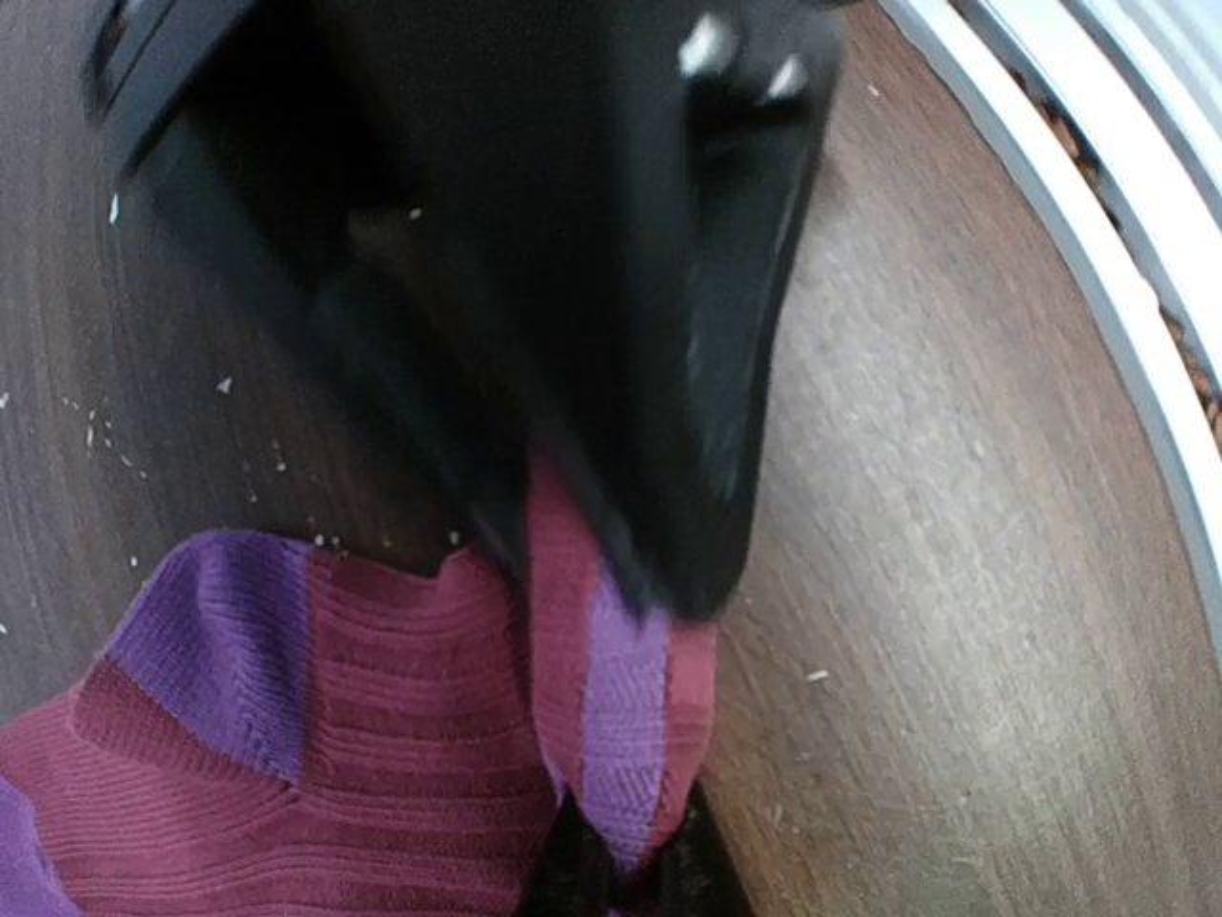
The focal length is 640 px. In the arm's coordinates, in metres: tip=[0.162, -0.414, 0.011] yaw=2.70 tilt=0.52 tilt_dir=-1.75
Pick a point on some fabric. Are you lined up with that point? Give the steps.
Fabric: at (308, 730)
Going straight down, the gripper lands at: (634, 811)
Gap right in the image ≈ -0.062 m
Gap up in the image ≈ 0.006 m
Image right, in the arm's axes = (cos(yaw), sin(yaw)) = (cos(2.70), sin(2.70)) = (-0.904, 0.427)
Image up, in the arm's axes = (-sin(yaw), cos(yaw)) = (-0.427, -0.904)
Move = gap right × image right + gap up × image up = -0.062 × (-0.904, 0.427) + 0.006 × (-0.427, -0.904) = (0.053, -0.032) m
Goal = tip + move = (0.162, -0.414) + (0.053, -0.032) = (0.215, -0.446) m
Length of the move = √(0.053² + (-0.032)²) = 0.062 m
Lined up (within 0.02 m)? 0.062 ≥ 0.02, so no
